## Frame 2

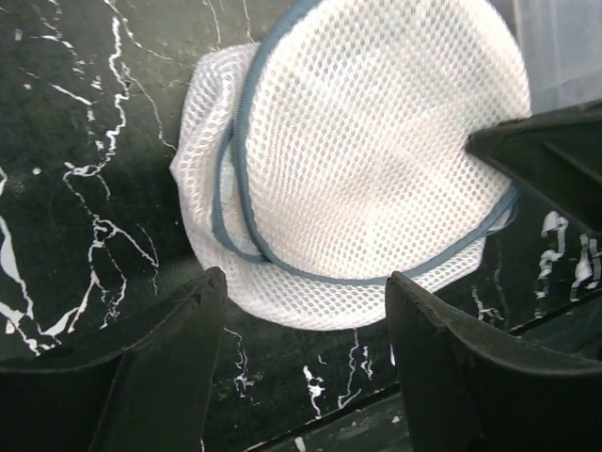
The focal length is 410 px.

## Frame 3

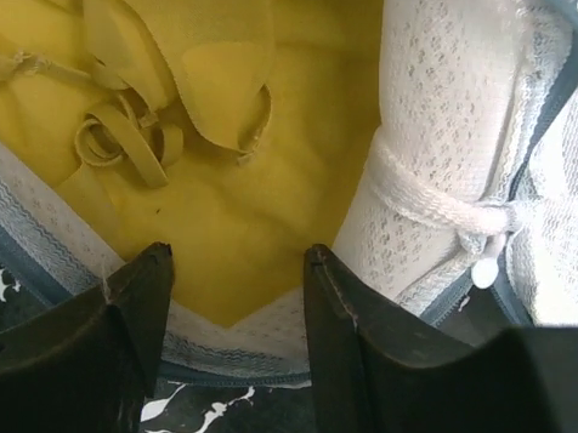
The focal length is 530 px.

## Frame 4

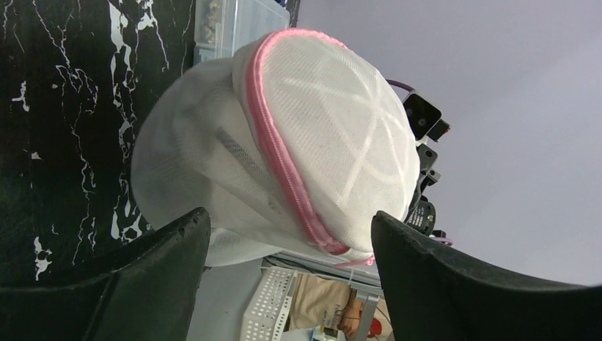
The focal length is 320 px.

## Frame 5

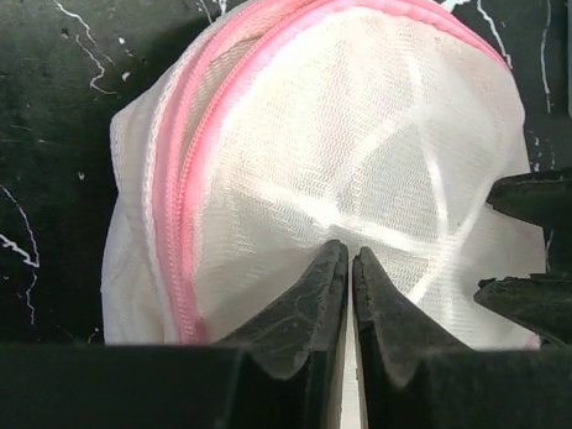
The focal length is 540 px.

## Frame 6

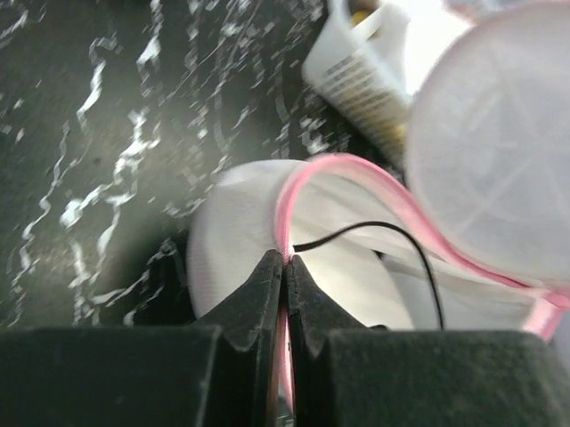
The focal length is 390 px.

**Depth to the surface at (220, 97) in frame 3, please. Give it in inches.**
5.3 in from the camera.

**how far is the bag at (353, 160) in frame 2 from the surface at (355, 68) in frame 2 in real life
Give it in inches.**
That's roughly 1.8 in.

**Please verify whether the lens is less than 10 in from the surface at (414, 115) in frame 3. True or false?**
true

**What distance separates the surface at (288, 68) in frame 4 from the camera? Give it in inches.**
I'd estimate 6.3 in.

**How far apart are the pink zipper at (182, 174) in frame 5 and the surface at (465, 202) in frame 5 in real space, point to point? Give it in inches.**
Roughly 3.6 in in a straight line.

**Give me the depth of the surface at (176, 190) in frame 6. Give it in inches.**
Its depth is about 12.8 in.

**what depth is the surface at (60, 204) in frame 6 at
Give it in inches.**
Roughly 10.7 in from the viewpoint.

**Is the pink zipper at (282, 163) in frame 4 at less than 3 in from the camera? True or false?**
false

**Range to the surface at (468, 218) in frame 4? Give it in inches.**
Around 30.4 in.

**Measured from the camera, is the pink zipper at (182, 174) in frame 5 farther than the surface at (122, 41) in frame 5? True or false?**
false

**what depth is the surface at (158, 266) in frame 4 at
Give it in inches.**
The camera is 3.5 in from the surface at (158, 266) in frame 4.

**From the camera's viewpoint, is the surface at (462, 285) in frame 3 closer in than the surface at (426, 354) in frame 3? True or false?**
false

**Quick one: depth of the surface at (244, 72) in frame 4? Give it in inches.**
Around 5.8 in.

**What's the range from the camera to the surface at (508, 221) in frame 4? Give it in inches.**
29.7 in.

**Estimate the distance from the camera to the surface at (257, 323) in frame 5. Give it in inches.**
It's roughly 3.6 in from the lens.

